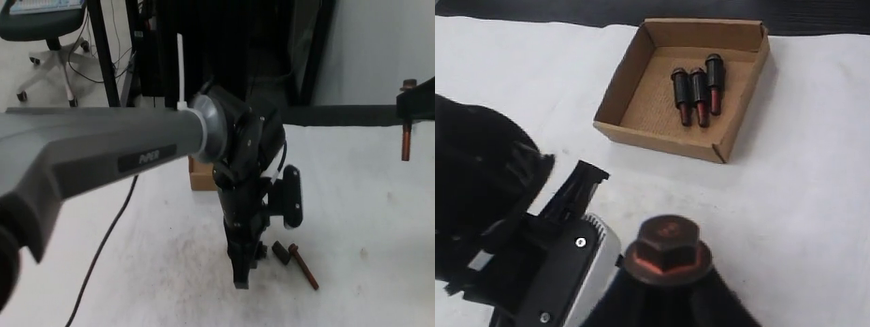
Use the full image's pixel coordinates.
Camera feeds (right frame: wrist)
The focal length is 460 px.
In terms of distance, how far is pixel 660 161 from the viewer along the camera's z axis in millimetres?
504

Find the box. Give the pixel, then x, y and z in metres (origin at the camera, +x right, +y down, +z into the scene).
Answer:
[662, 140], at (0.011, -0.024, 0.469)

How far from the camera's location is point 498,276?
28.7cm

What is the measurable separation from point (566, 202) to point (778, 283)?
194 millimetres

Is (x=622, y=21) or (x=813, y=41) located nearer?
(x=813, y=41)

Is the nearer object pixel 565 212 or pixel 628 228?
pixel 565 212

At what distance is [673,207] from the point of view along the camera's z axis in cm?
47.0

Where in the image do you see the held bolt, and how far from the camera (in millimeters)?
(669,250), 101 millimeters

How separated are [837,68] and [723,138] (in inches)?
5.66

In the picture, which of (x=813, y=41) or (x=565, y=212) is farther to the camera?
(x=813, y=41)

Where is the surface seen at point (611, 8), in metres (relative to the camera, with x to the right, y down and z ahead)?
(-0.059, -0.221, 0.663)

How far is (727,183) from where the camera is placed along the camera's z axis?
45.8cm

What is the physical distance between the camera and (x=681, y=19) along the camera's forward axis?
533 mm

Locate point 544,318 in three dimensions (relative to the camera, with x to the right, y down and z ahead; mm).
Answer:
(-59, 85, 256)

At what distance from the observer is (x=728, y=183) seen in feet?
1.50

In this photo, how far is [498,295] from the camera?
0.29 metres

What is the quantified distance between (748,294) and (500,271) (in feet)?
0.71

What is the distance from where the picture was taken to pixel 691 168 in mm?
483

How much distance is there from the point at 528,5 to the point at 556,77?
0.19 m
